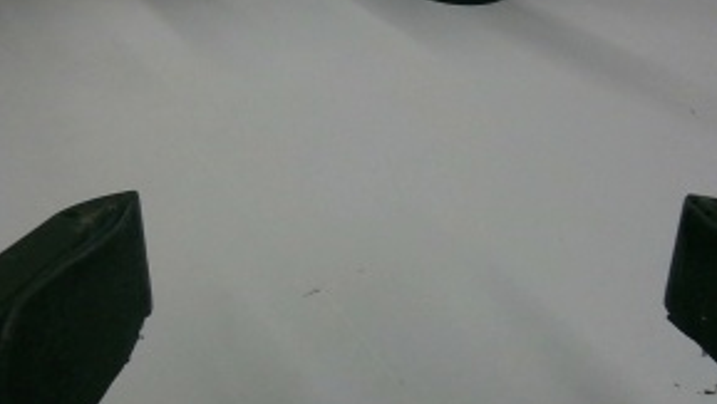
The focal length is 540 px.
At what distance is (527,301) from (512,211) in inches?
1.64

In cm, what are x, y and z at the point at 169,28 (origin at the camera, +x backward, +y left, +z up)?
(-30.1, 10.7, 9.8)

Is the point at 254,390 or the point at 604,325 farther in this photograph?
the point at 604,325

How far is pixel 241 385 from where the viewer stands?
0.16m

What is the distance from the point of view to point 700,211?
0.08 metres

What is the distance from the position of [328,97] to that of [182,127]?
7.0 centimetres

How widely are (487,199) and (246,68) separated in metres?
0.14

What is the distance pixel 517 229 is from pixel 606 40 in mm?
176

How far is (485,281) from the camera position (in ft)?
0.62

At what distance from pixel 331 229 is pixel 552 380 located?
9.0cm

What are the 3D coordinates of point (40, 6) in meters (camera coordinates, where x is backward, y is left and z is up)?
(-0.311, 0.186, 0.115)

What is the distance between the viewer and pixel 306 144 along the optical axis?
0.24 meters

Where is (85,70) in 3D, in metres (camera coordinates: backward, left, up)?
(-0.268, 0.137, 0.066)

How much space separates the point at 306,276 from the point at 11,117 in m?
0.16

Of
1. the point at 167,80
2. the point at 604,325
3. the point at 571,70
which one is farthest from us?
the point at 571,70

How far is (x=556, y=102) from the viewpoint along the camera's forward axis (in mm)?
268

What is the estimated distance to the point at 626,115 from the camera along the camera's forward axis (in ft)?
0.87

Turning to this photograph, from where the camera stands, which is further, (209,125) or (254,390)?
(209,125)

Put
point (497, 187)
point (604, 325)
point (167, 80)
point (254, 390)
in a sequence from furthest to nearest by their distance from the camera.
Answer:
1. point (167, 80)
2. point (497, 187)
3. point (604, 325)
4. point (254, 390)

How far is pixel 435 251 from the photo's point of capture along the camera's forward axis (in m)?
0.20

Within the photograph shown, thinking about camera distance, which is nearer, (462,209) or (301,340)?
(301,340)

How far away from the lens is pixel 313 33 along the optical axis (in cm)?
30.5

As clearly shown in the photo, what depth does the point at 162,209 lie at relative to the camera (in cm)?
20.5
